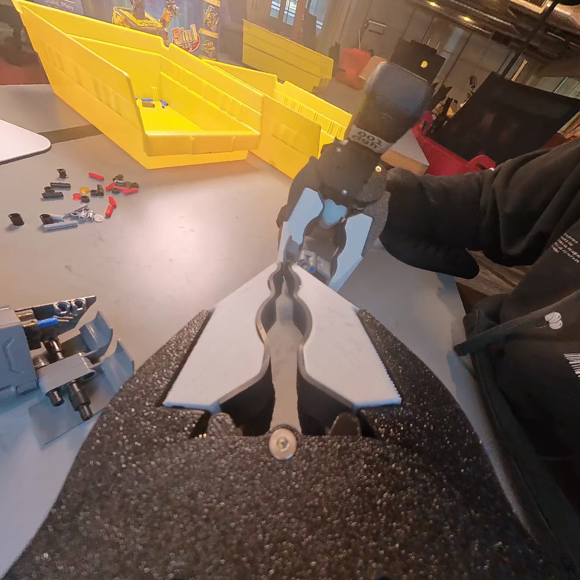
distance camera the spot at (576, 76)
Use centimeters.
The spot at (576, 76) sits about 393.3 centimeters away.
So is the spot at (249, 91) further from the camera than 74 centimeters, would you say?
No
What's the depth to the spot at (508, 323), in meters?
Somewhere near 0.224 meters.
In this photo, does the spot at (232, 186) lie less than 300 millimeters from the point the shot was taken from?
No
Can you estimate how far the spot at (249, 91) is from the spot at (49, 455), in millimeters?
It comes to 500 millimeters.
